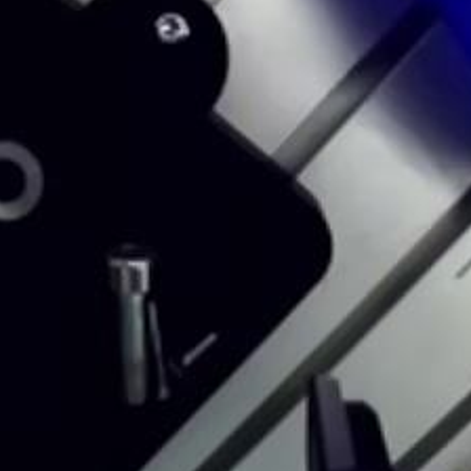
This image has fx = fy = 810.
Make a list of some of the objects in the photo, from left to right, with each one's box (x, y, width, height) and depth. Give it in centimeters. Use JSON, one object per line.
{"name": "silver bolt", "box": [107, 246, 46, 160], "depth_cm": 22.4}
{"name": "silver bolt", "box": [156, 13, 35, 31], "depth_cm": 20.3}

